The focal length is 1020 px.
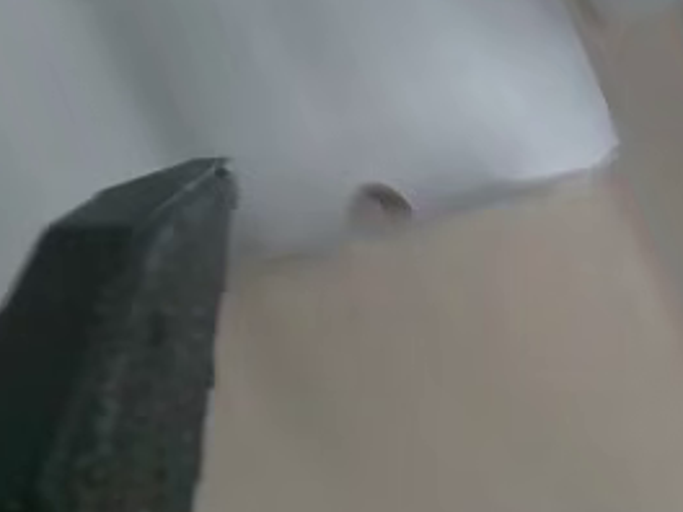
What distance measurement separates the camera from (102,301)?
7.1 cm

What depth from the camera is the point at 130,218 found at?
0.268 feet

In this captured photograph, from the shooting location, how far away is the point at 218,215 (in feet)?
0.313

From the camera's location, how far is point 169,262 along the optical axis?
0.264ft

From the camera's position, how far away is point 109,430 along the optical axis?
68 mm
